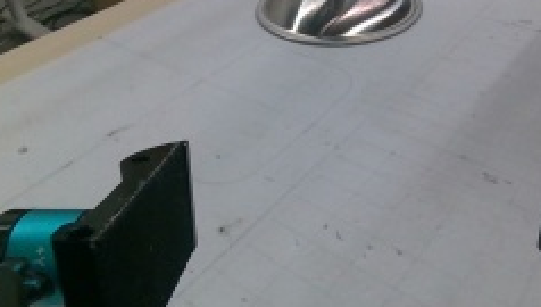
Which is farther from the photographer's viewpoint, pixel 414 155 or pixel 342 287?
pixel 414 155

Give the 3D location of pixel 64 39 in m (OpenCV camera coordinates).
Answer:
(-0.177, -0.099, 0.447)

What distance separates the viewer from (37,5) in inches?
85.39

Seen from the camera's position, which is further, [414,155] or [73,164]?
[73,164]

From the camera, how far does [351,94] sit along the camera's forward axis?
1.104 ft

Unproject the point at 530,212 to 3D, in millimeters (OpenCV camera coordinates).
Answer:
(134, 30, 241)

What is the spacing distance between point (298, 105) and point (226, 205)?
97 mm

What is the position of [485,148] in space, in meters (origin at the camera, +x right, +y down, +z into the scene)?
(0.127, -0.003, 0.280)

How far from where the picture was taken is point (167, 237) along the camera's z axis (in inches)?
3.61

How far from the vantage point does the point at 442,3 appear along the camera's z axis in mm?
430

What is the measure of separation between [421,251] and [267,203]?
0.278 ft

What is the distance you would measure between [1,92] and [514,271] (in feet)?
1.215

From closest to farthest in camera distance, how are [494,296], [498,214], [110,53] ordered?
1. [494,296]
2. [498,214]
3. [110,53]

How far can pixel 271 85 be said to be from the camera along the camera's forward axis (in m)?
0.357

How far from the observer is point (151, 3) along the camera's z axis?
19.22 inches

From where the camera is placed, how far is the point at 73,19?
6.618ft

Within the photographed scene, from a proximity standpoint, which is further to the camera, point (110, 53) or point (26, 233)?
point (110, 53)

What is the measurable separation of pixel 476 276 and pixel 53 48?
380mm

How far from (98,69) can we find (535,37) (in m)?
0.345

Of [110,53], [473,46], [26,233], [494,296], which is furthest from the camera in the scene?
[110,53]

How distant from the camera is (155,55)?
0.408 meters

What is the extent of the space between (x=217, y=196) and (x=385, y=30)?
8.27 inches

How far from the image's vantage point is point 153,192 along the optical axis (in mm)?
88
